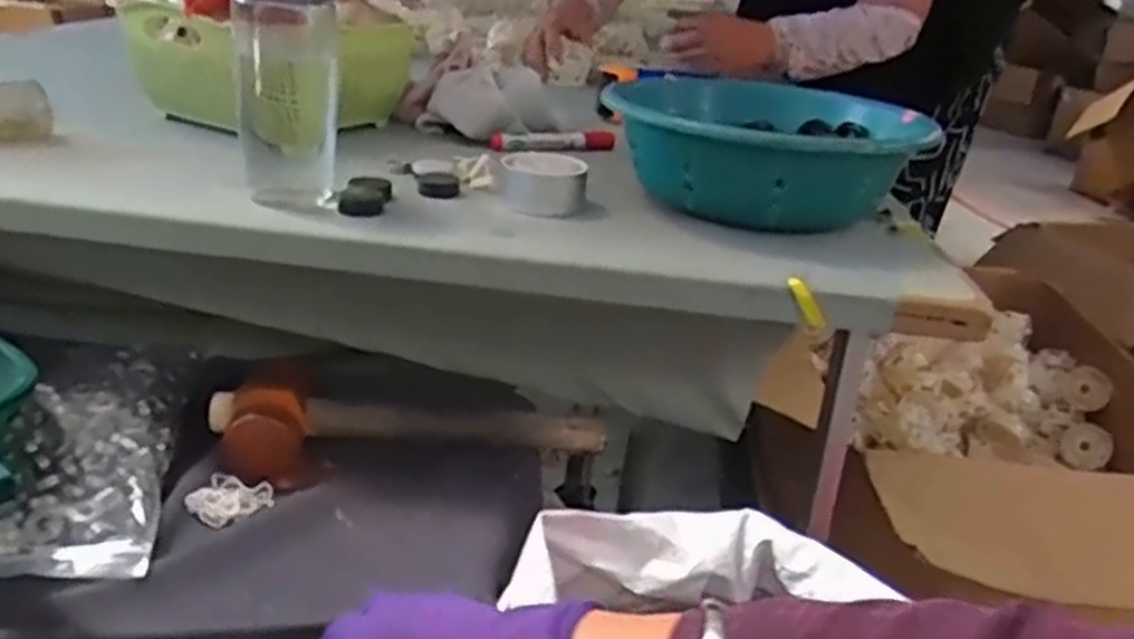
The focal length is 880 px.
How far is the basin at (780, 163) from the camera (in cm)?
71.3
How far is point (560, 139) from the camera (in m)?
0.879
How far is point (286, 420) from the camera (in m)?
0.651
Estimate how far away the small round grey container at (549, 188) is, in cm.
67.8
